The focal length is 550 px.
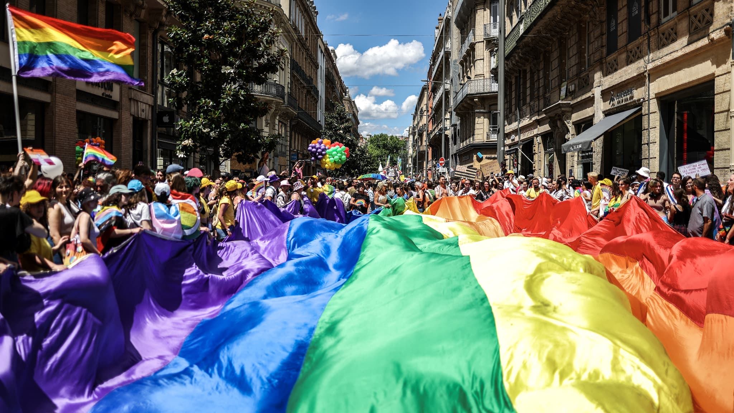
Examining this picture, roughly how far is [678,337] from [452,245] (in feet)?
6.68

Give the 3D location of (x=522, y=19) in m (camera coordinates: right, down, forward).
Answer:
(7.87, -9.47, 27.83)

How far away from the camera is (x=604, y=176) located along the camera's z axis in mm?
18859

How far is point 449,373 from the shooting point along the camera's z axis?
2.76 m

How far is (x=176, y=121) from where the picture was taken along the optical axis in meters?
23.4

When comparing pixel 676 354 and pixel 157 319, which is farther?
pixel 157 319

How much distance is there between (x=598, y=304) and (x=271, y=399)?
1999mm

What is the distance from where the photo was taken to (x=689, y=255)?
4750 mm

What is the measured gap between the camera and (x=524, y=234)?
11.7m

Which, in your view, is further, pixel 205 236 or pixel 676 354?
pixel 205 236

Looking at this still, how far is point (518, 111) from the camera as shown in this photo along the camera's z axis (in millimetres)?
30531

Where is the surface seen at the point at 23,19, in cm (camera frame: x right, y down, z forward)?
(-477, -259, 761)

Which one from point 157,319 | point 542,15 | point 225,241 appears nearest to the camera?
point 157,319

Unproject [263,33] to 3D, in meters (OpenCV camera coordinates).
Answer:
(-3.03, -5.05, 15.99)

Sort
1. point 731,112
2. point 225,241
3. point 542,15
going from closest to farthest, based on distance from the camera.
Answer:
point 225,241
point 731,112
point 542,15

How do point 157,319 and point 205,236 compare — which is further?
point 205,236

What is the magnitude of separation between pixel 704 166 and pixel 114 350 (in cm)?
910

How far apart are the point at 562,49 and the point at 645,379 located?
2266cm

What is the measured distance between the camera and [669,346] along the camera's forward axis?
387 centimetres

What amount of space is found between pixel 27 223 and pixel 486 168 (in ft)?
76.5

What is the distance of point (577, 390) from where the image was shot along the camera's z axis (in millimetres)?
2494

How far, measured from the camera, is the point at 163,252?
598 centimetres

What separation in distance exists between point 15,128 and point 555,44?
20406 millimetres
